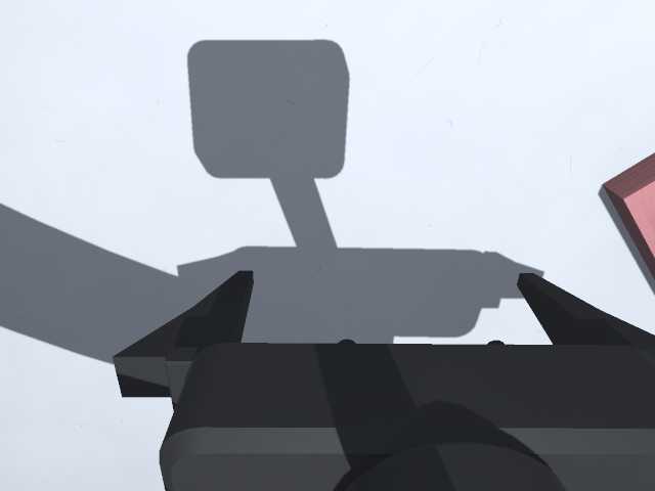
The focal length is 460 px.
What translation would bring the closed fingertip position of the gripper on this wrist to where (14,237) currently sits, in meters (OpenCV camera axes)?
(-0.150, -0.014, 0.032)

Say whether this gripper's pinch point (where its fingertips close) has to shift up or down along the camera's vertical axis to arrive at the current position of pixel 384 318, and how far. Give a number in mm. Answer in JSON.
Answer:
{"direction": "down", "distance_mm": 22}

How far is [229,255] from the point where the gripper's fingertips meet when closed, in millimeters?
71

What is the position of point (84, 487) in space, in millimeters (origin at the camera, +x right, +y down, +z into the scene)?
(-141, 140, 269)

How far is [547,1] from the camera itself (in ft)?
0.489

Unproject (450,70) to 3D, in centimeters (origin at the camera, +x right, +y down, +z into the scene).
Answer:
(4.2, -6.0, 15.9)

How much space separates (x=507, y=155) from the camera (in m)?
0.173

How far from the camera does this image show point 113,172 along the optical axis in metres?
0.178

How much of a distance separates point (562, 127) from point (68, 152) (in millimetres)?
183

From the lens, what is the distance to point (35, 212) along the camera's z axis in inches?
7.35

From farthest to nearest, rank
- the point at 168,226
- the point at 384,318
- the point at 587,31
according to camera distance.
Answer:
1. the point at 384,318
2. the point at 168,226
3. the point at 587,31

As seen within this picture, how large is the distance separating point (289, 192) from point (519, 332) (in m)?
0.123

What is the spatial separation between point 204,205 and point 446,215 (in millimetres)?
97

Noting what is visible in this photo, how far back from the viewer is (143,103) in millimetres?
166

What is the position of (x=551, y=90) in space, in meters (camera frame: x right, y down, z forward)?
(0.078, -0.054, 0.162)

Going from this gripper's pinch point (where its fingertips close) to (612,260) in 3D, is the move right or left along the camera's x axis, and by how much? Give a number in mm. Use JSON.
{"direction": "right", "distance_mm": 98}

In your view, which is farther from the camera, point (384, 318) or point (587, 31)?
point (384, 318)

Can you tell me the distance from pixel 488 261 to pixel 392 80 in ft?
0.279

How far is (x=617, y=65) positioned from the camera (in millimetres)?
158

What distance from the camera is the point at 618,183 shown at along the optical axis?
172 mm

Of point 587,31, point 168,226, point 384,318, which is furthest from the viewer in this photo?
point 384,318

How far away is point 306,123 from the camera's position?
0.552 feet

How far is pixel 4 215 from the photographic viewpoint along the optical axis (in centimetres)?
18.8

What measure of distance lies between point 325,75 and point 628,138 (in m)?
0.113

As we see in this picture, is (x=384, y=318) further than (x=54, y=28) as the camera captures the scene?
Yes

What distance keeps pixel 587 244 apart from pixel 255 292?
0.461 ft

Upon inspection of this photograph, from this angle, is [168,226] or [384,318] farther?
[384,318]
